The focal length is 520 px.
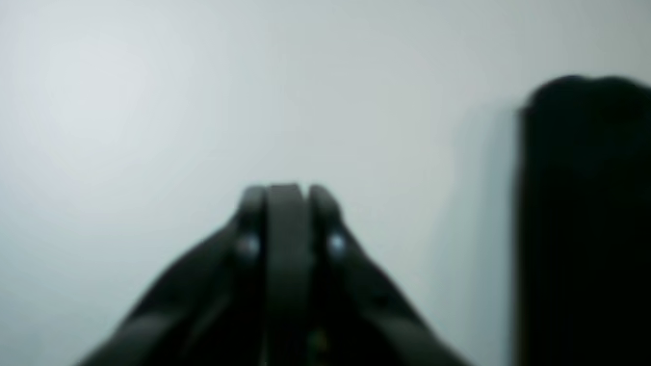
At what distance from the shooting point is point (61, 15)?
0.466 feet

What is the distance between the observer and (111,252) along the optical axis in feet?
0.42

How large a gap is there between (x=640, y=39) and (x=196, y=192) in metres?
0.22

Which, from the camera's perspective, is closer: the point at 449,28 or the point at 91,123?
the point at 91,123

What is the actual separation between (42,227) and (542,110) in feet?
0.57

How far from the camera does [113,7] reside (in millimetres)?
149

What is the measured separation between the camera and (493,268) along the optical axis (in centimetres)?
18.0

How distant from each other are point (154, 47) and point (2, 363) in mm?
93

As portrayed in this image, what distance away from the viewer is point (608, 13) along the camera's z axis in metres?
0.25

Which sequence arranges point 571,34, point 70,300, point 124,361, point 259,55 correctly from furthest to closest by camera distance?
point 571,34
point 259,55
point 70,300
point 124,361

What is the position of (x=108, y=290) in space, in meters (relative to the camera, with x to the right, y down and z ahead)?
(-0.055, 0.027, 0.125)

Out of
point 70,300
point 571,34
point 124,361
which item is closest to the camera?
point 124,361

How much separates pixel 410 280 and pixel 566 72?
0.392ft

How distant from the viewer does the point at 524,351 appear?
17.5 centimetres

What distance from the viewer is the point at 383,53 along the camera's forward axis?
188 mm

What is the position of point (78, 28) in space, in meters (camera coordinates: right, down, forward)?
(-0.068, -0.042, 0.143)

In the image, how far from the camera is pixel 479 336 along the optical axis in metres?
0.17

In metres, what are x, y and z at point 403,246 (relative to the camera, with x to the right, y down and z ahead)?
(0.024, 0.020, 0.168)

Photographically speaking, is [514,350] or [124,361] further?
[514,350]

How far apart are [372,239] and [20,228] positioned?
9.8cm

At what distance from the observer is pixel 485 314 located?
173mm

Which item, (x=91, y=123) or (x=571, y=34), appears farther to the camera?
(x=571, y=34)
